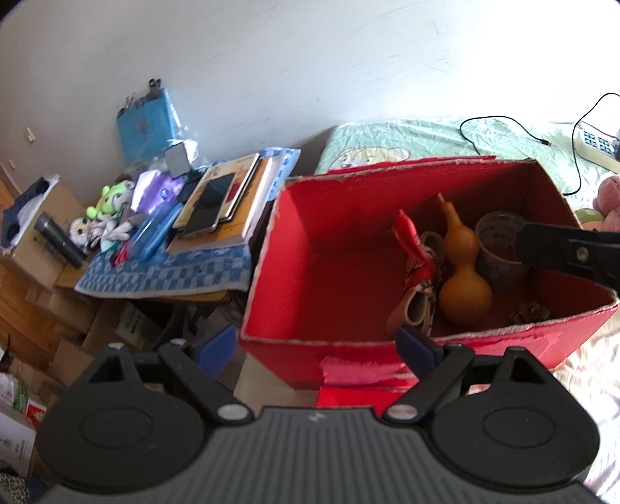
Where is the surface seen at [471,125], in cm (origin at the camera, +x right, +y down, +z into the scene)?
(34.3, -29.8, 53.7)

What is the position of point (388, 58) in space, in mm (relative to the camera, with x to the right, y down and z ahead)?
(150, -430, 504)

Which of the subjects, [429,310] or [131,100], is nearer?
[429,310]

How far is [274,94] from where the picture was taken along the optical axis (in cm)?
62.1

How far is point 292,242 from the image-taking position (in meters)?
0.32

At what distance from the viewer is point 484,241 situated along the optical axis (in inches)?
12.84

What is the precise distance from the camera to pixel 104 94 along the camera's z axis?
0.63 meters

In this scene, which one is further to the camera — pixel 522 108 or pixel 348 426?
pixel 522 108

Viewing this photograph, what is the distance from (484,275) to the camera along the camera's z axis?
281 mm

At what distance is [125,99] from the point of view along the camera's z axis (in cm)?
64.6

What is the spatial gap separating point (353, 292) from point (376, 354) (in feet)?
0.57

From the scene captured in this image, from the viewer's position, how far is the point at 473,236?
26.2 centimetres

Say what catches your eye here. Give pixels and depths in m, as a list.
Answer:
- bed (407, 139): 0.547 m
- gourd (461, 267): 0.268 m

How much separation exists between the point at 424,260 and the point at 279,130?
576mm

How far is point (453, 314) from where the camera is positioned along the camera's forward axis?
0.26 m

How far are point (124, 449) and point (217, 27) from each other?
0.76m

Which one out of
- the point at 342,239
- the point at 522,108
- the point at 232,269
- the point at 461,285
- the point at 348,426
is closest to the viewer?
the point at 348,426

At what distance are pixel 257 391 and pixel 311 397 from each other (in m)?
0.07
